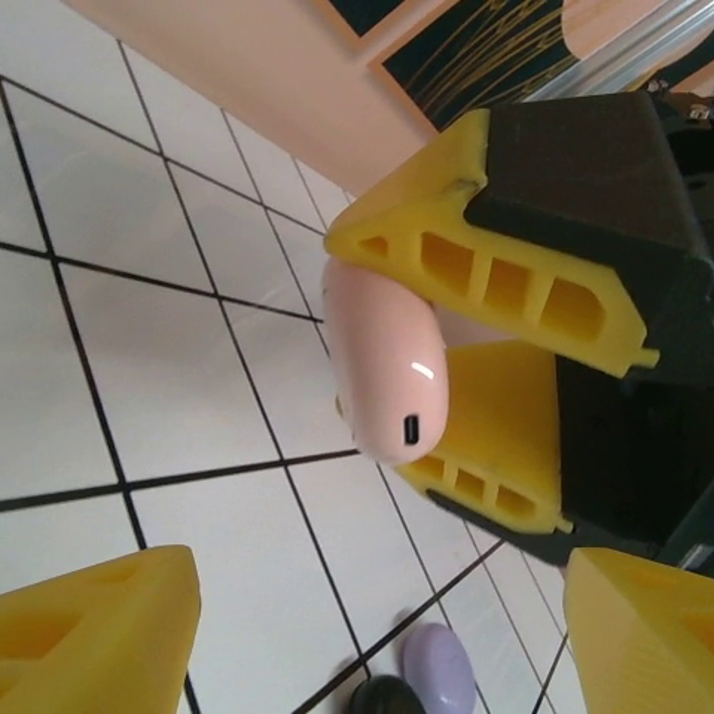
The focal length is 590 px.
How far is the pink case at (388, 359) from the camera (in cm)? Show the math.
Physical size ≈ 3.8 cm
Edges: (375, 275), (405, 461)
Apparent size = √((405 - 375)² + (461 - 275)²) = 188 px
Distance from the camera = focal length × physical size / apparent size = 590 × 3.8 / 188 = 11.9 cm
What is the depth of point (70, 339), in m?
0.224
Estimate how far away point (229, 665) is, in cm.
21.0
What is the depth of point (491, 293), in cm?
10.5
